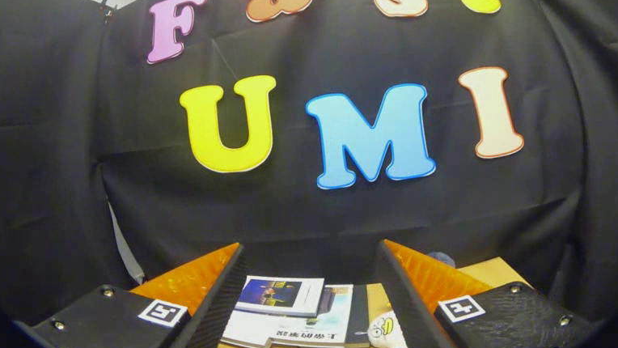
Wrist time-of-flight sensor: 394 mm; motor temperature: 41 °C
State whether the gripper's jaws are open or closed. Open
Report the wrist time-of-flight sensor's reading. 394 mm
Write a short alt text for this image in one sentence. A gripper with orange fingers faces a black cloth decorated with colourful letters.
How much farther off is the surface at (234,176) than the small white soft toy located at (387,333) (mm)? Answer in a sentence. I'd say 385 mm.
The surface at (319,73) further away than the surface at (129,240)? Answer yes or no. No
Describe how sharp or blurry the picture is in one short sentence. The picture is a little soft, but the main shapes are clear.
